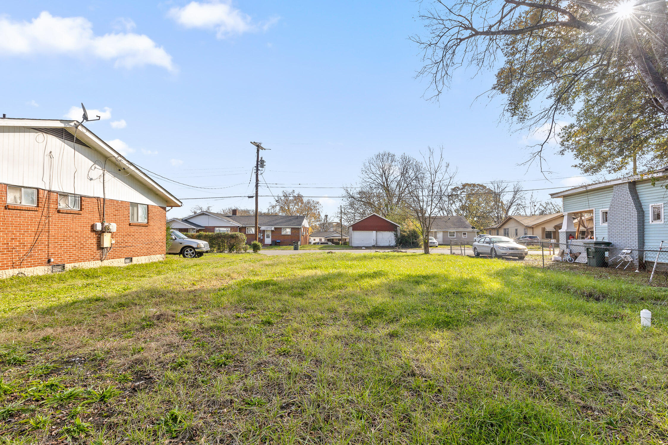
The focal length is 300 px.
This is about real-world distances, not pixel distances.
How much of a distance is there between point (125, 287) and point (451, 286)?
27.6 ft

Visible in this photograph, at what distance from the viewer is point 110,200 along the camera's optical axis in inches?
459

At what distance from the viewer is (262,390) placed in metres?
2.74

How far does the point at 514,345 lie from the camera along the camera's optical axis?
3.64m

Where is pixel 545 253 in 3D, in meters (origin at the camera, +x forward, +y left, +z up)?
(21.03, -15.03, -2.24)

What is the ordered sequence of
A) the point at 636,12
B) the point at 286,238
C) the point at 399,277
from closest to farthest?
the point at 636,12 → the point at 399,277 → the point at 286,238

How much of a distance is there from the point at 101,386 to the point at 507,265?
512 inches

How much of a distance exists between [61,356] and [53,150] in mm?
9158

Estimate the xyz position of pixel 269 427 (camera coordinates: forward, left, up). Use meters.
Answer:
(2.22, 0.48, -1.54)

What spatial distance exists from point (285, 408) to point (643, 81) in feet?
33.5

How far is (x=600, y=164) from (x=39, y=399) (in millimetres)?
14043

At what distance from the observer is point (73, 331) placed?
171 inches

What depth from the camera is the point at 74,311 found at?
5.39 meters

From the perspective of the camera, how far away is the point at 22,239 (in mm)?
8602

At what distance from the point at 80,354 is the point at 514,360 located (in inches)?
198

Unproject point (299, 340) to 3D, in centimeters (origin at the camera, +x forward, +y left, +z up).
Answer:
(392, 46, -157)

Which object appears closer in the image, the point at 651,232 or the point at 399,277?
the point at 399,277

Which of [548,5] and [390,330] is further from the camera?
[548,5]

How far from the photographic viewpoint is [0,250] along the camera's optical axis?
26.4 ft

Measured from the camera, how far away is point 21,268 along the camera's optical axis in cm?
860

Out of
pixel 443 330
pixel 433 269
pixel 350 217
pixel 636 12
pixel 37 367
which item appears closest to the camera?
pixel 37 367

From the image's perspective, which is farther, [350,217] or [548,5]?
[350,217]

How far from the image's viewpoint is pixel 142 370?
3145mm
